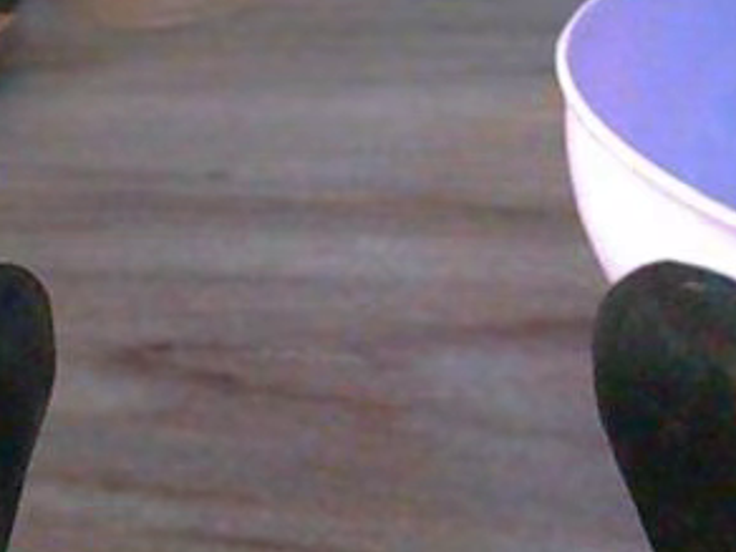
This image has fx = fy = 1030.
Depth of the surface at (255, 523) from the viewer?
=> approximately 17.4 cm
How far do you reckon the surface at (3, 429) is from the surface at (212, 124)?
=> approximately 21.9 cm
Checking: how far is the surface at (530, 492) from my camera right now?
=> approximately 17.9 cm
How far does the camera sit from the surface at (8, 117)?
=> approximately 30.3 cm
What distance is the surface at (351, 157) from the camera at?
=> approximately 27.6 cm
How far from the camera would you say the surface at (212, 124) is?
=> approximately 29.7 cm
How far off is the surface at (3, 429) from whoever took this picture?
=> approximately 8.5 cm
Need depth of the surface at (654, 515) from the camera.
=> approximately 9.4 cm
